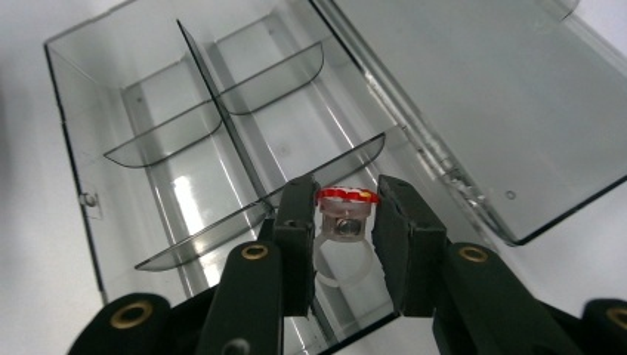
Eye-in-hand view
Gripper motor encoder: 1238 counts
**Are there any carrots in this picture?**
No, there are no carrots in the picture.

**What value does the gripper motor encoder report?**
1238 counts

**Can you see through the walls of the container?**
Yes, the container is made of clear plastic.

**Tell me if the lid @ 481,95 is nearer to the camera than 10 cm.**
nope

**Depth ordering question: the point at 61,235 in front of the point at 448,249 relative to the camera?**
nope

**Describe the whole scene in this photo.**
A black two-fingered gripper holds a small translucent ring with a red top. Behind it, an open, clear plastic box with several divided compartments and a hinged lid sits on a pale surface. The compartments look empty.

